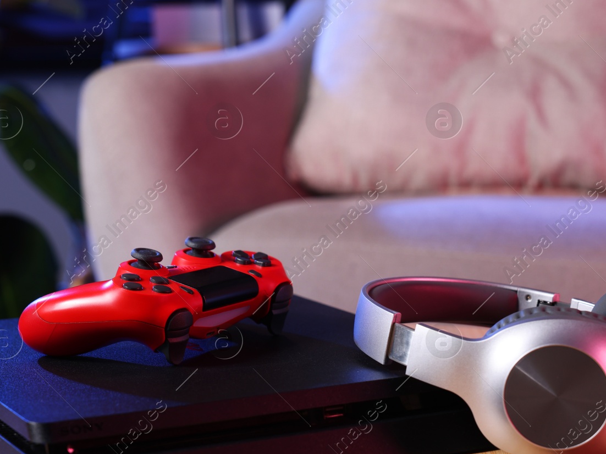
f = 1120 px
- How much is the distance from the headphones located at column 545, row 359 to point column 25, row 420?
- Approx. 234 millimetres.
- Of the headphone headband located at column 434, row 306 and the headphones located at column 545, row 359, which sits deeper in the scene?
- The headphone headband.
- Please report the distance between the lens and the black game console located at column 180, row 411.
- Approx. 504 millimetres.
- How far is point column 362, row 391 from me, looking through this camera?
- Approx. 538 millimetres.
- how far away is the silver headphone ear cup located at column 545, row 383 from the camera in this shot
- Approx. 517 millimetres.
